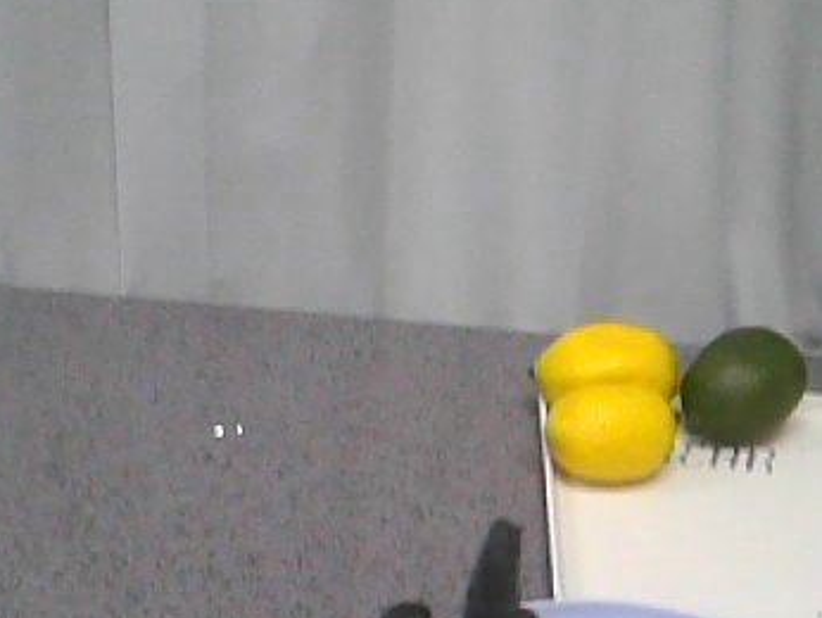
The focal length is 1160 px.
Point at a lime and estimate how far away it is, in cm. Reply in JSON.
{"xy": [747, 381], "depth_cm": 68.2}
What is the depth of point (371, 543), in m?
0.592
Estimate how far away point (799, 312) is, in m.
0.840
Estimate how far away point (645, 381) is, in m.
0.675
